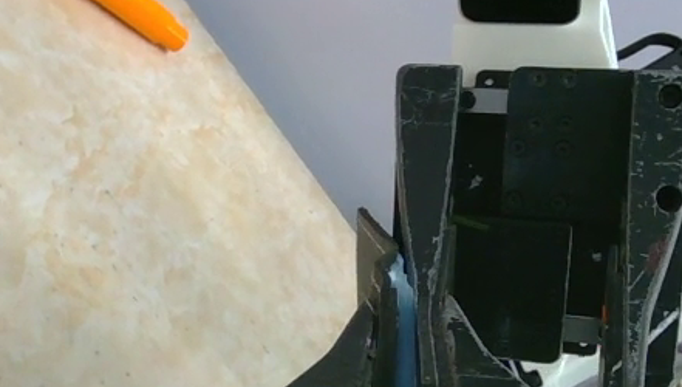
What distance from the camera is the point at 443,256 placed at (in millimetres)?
194

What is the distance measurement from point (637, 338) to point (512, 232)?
0.223 ft

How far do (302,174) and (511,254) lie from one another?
21.40 inches

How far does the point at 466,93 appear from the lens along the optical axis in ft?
0.746

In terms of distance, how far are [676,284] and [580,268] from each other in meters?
0.032

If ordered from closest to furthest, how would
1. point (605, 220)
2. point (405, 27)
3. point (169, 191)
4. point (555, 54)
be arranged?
point (605, 220) → point (555, 54) → point (169, 191) → point (405, 27)

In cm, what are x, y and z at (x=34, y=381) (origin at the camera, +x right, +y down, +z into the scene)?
(-15.5, 9.6, 35.2)

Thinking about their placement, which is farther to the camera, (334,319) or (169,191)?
(334,319)

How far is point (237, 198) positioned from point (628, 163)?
45.8 centimetres

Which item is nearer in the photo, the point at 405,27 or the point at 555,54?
the point at 555,54

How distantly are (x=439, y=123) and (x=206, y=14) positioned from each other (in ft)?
2.166

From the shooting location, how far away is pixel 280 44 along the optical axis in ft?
2.641

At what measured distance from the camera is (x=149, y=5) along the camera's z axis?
0.615 m

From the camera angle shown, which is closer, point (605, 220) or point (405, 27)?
point (605, 220)

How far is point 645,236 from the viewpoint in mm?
180

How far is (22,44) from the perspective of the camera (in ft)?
1.616

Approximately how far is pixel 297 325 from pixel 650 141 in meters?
0.430

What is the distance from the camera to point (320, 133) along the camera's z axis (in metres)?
0.827

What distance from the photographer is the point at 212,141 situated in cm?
63.2

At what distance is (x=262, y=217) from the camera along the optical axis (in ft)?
2.067

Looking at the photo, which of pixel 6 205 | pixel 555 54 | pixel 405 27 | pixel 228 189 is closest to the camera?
pixel 555 54

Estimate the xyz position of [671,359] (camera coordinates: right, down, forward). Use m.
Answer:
(0.108, 0.054, 0.204)

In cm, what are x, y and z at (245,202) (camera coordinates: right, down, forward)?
(-8.5, 0.8, 62.2)
